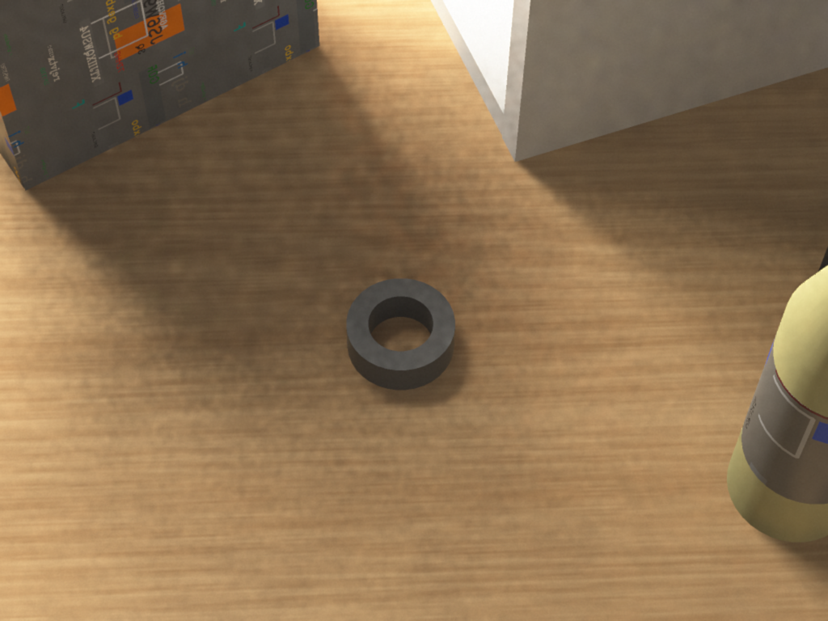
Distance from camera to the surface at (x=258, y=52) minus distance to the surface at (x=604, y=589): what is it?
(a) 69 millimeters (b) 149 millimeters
(b) 149 millimeters

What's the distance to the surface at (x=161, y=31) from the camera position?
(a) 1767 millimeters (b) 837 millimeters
(b) 837 millimeters

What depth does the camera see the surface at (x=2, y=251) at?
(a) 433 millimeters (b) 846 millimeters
(b) 846 millimeters

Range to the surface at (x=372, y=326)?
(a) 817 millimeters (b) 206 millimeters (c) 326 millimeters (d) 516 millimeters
(a) 817 millimeters

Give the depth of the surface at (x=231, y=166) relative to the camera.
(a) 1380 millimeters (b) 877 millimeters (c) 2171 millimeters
(b) 877 millimeters

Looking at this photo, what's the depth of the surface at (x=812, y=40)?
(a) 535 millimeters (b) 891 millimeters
(b) 891 millimeters

